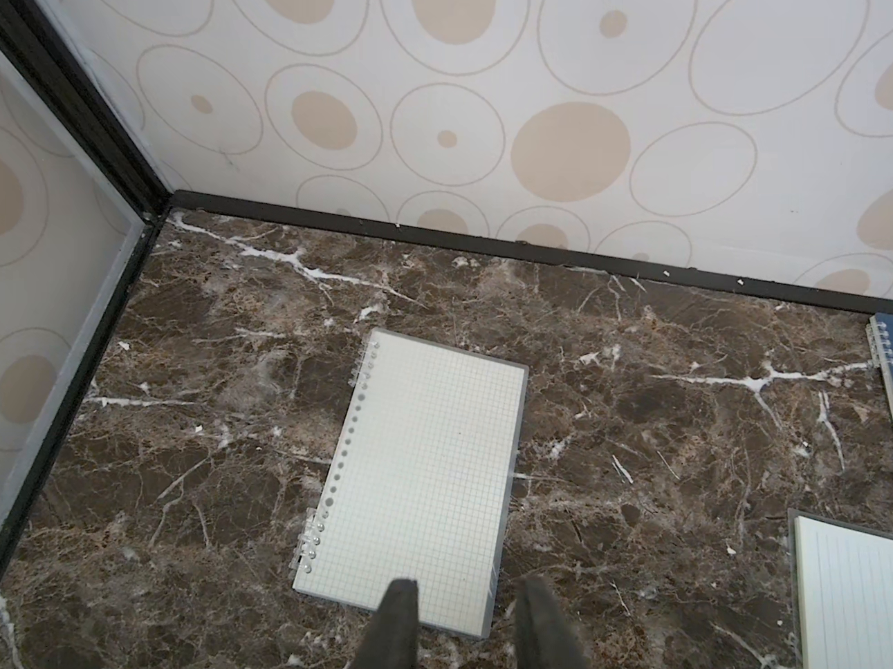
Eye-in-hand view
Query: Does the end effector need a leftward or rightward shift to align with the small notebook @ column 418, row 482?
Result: Left, that's it.
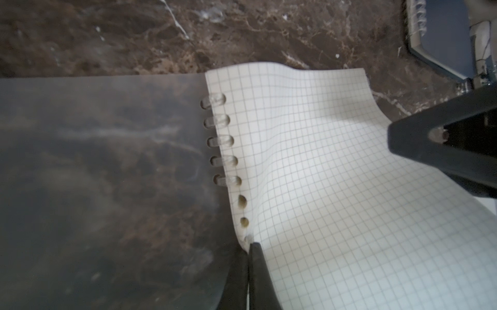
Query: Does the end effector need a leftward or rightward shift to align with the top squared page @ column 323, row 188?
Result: Right, that's it.
